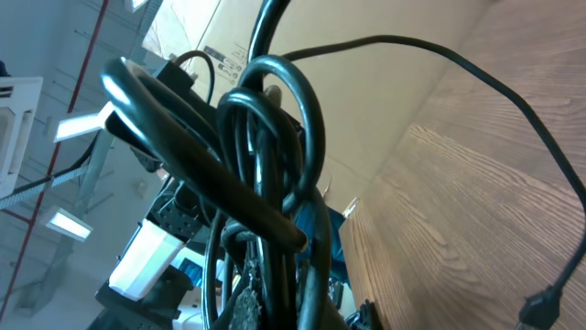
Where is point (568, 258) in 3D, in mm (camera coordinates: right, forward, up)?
(314, 335, -108)

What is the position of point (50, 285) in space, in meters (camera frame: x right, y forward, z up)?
(-2.982, 3.665, -1.518)

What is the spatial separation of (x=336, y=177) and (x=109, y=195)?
3.378 metres

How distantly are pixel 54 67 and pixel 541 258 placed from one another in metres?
4.064

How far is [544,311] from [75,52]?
394.1cm

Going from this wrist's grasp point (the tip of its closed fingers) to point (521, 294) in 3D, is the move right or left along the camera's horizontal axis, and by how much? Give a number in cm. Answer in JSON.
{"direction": "right", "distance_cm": 28.3}

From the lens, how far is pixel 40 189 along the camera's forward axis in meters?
2.958

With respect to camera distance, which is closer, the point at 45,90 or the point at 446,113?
the point at 446,113

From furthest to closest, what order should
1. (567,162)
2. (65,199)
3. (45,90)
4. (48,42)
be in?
(65,199) → (45,90) → (48,42) → (567,162)

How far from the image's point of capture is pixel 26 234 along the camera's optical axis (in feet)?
11.122

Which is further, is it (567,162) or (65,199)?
(65,199)

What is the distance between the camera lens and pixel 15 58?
2720 mm

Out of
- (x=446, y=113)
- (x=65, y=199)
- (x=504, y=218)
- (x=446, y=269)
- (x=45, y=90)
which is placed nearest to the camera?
(x=504, y=218)

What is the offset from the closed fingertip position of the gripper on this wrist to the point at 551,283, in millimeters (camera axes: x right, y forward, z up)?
(298, 242, -102)

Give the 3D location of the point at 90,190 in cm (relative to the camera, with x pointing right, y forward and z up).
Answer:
(-233.4, 343.8, -31.2)

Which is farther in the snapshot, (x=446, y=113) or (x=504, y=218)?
(x=446, y=113)

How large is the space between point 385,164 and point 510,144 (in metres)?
0.454

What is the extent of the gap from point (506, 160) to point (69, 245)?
174.52 inches

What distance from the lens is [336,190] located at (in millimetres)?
996

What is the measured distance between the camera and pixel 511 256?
39.8 centimetres

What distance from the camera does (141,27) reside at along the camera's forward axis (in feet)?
10.051

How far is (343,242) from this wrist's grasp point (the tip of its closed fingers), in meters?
0.888

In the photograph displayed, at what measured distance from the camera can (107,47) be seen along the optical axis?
3.107m

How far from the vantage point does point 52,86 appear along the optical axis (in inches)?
123.43

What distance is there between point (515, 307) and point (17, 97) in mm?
2607

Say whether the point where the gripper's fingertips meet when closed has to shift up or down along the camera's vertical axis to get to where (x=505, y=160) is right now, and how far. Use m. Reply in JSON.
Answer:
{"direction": "up", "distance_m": 0.039}

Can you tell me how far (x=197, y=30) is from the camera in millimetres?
898
